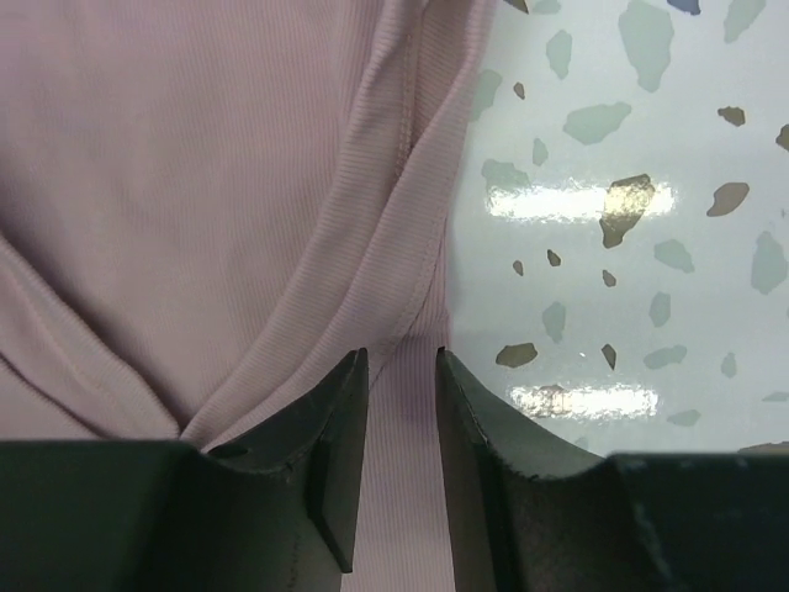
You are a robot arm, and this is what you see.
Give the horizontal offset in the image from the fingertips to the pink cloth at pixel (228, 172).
2.3 in left.
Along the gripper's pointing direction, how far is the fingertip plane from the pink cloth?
Approximately 2.3 in.
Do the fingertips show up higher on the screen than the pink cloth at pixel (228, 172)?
No.
